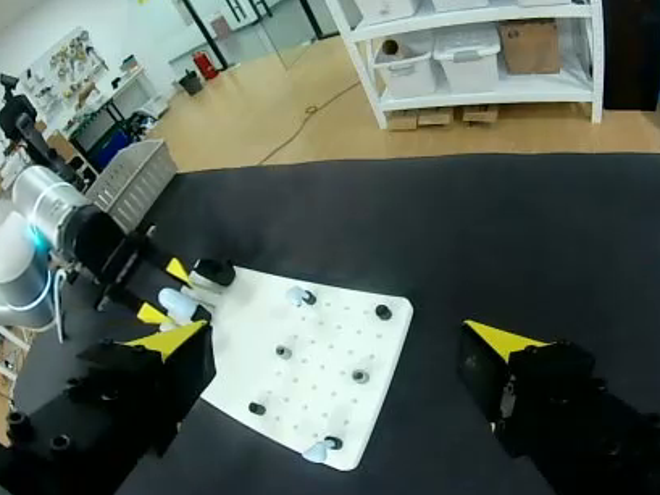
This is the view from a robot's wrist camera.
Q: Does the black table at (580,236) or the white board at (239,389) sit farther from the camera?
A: My answer is the white board.
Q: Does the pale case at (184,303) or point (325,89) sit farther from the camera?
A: My answer is point (325,89).
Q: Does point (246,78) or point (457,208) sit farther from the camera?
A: My answer is point (246,78).
